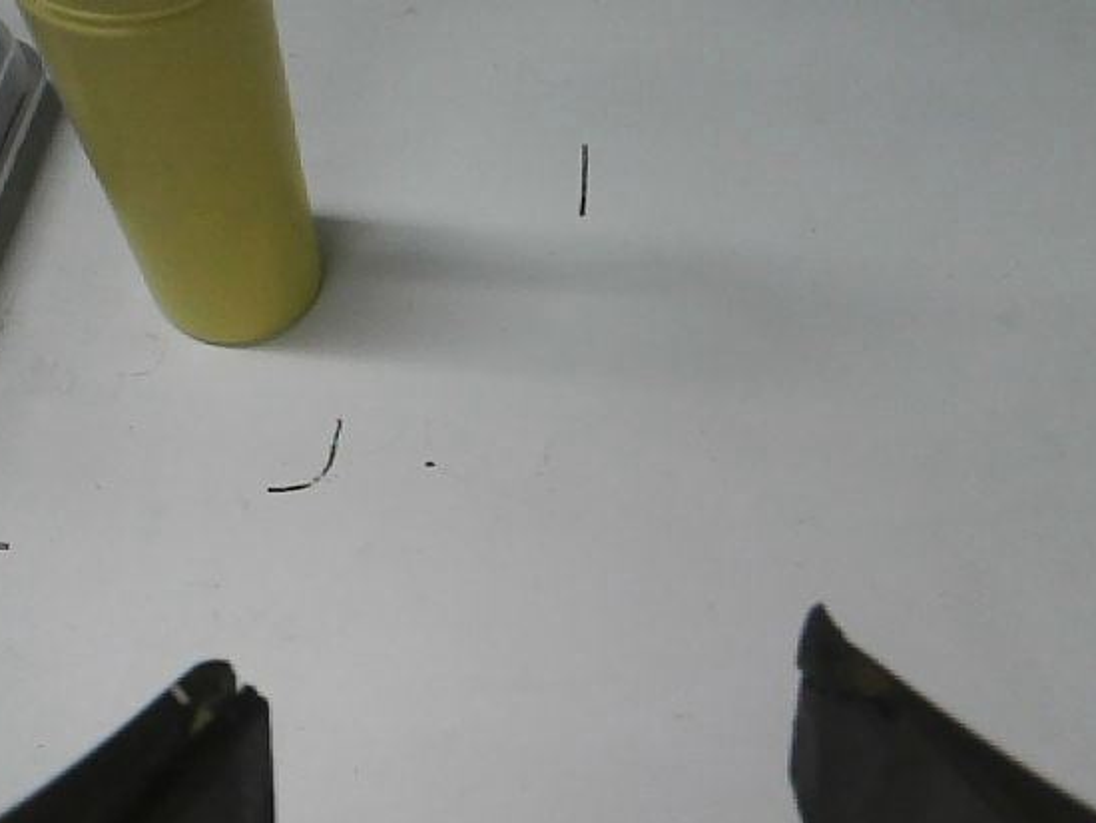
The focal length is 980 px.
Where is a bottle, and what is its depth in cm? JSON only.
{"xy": [168, 84], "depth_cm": 25.3}
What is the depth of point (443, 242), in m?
0.39
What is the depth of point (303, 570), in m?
0.33
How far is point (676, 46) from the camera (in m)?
0.45
